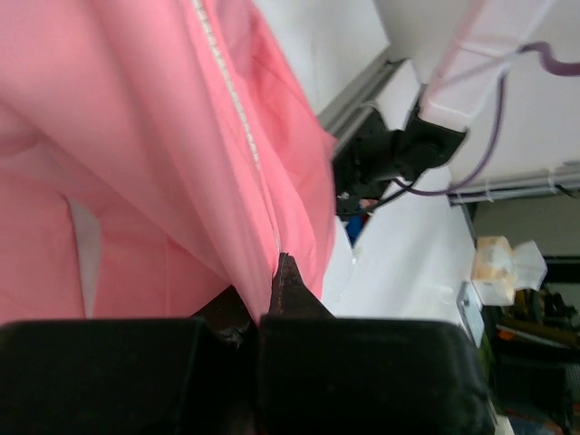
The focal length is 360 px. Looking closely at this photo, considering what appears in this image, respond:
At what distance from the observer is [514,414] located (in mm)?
3283

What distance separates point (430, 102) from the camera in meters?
0.369

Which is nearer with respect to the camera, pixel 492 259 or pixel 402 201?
pixel 402 201

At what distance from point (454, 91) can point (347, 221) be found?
0.202 m

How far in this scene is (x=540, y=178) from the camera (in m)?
0.648

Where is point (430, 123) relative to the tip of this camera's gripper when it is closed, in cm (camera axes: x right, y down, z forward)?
(15.7, -12.1, 23.3)

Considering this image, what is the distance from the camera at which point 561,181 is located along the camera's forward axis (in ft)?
2.053

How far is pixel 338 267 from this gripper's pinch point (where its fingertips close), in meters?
0.317

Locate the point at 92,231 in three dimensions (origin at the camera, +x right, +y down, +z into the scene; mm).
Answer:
(-136, 7, 244)

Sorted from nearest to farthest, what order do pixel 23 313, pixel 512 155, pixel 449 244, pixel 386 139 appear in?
pixel 23 313
pixel 386 139
pixel 512 155
pixel 449 244

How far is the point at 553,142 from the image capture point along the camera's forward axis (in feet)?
2.036

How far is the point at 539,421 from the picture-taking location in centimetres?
315.7

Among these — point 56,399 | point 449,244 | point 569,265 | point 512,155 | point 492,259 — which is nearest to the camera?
point 56,399

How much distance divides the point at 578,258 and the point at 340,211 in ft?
9.879

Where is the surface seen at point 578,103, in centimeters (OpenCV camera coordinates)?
(46.5, -18.8, 56.7)

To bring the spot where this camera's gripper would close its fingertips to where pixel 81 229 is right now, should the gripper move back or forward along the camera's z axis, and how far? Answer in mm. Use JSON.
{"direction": "forward", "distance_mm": 92}

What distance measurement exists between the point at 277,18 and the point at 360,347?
0.453m

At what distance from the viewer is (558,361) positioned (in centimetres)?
318.2

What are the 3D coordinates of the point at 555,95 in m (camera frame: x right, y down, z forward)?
(0.437, -0.206, 0.578)

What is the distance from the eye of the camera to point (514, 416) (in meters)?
3.280

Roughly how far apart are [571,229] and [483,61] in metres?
3.084

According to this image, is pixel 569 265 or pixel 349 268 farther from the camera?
pixel 569 265

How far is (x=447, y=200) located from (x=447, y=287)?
0.183 meters

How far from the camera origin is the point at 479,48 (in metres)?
0.310

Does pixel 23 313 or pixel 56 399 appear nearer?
pixel 56 399

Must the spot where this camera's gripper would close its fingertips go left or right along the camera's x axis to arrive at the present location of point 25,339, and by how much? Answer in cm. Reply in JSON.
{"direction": "left", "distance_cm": 1.9}

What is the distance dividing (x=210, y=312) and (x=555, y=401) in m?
4.180
